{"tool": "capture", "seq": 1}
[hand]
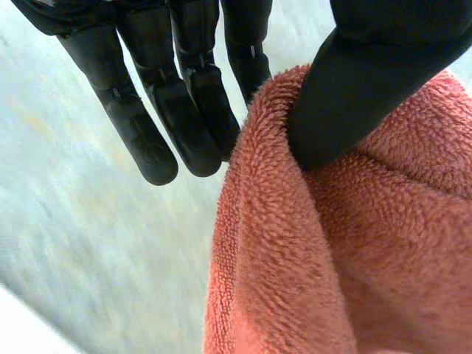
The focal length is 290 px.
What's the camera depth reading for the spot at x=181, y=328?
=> I'd say 46 centimetres.
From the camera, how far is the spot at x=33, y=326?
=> Roughly 44 centimetres from the viewpoint.
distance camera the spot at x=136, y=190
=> About 49 centimetres from the camera.
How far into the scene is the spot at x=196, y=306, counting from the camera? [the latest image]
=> Close to 47 centimetres.
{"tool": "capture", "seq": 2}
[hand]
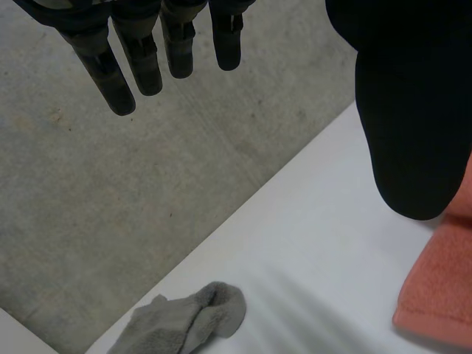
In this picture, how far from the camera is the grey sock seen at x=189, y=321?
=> Looks like 36 centimetres.
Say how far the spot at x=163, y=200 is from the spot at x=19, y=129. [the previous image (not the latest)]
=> It comes to 27 centimetres.
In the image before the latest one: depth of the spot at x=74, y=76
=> 51 centimetres or so.
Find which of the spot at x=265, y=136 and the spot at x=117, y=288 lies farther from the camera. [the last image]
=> The spot at x=265, y=136, I'd say.
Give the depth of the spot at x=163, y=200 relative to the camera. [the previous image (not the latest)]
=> 49 centimetres from the camera.
